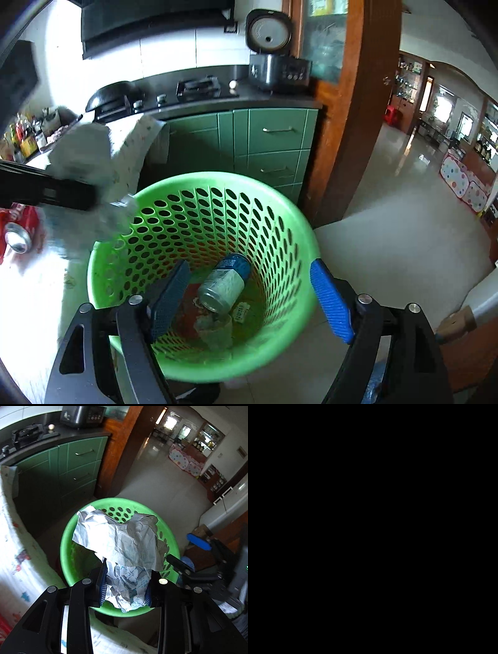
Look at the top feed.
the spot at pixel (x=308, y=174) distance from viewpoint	102.9 cm
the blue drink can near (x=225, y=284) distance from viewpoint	30.1 cm
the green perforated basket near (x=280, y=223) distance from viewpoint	25.8 cm
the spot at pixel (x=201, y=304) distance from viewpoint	31.3 cm
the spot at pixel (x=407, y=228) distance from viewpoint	121.6 cm
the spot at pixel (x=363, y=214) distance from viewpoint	130.5 cm
